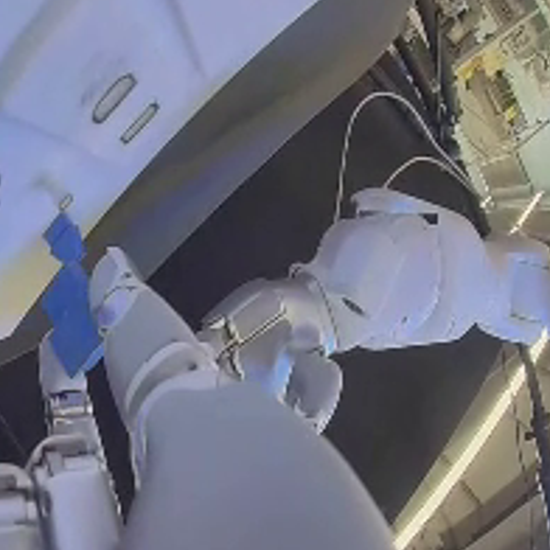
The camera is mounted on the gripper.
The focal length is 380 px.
camera-to-spot at (366, 385) distance = 1.186 m
closest to lens, the spot at (74, 77) or the spot at (385, 472) = The spot at (74, 77)
the spot at (472, 383) vs the spot at (172, 189) farther = The spot at (472, 383)
